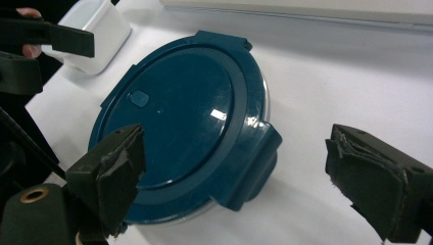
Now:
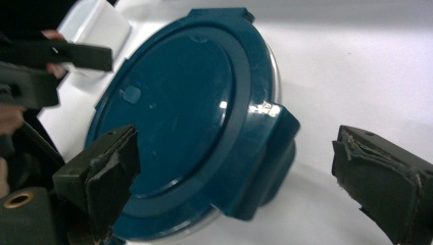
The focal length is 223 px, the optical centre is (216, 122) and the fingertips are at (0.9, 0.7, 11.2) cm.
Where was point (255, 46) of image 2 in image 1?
[253, 73]
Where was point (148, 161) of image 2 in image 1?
[154, 159]
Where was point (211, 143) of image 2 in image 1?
[211, 148]
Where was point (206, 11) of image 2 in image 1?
[212, 35]
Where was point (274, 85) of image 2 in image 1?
[265, 106]
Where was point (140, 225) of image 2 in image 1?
[146, 210]
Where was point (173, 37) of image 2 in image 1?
[180, 52]
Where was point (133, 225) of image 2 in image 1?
[140, 210]
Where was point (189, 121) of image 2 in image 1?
[193, 129]
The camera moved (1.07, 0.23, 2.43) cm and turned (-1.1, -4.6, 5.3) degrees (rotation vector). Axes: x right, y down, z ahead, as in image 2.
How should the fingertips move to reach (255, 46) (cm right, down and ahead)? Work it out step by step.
Same point in image 1: (253, 73)
Lens distortion: small
Corrected for the turn = (253, 73) rotated by (1.1, 4.6, -5.3) degrees = (267, 64)
Parallax in y = 64 - 46 = 18 px
Pixels from centre = 64 - 122 = -58 px
Depth = (focal length * move down - pixels from centre * move ahead) / parallax = (223 * 0.23 - (-58) * 2.43) / 18 = (51.29 - (-140.94)) / 18 = 192.23 / 18 = 10.7 cm
Right of the camera = (x - centre x) * depth / focal length = (255 - 216) * 10.7 / 223 = 1.9 cm
Down from the camera = (y - centre y) * depth / focal length = (46 - 122) * 10.7 / 223 = -3.6 cm
Offset = (right, down, depth) - fingertips = (1.9, -3.6, 10.7) - (0.9, 0.7, 11.2) = (1.0, -4.3, -0.5) cm
Is that point where the fingertips would close? no
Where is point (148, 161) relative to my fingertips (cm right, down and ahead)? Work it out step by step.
Same point in image 1: (154, 159)
Lens distortion: small
Corrected for the turn = (154, 159) rotated by (1.1, 4.6, -5.3) degrees = (176, 159)
Parallax in x = 176 - 148 = 28 px
Pixels from centre = 176 - 216 = -40 px
Depth = (focal length * move right - pixels from centre * move ahead) / parallax = (223 * 1.07 - (-40) * 2.43) / 28 = (238.61 - (-97.2)) / 28 = 335.81 / 28 = 12.0 cm
Right of the camera = (x - centre x) * depth / focal length = (148 - 216) * 12.0 / 223 = -3.7 cm
Down from the camera = (y - centre y) * depth / focal length = (161 - 122) * 12.0 / 223 = 2.1 cm
Offset = (right, down, depth) - fingertips = (-3.7, 2.1, 12.0) - (0.9, 0.7, 11.2) = (-4.6, 1.4, 0.8) cm
Is that point where the fingertips would close? maybe
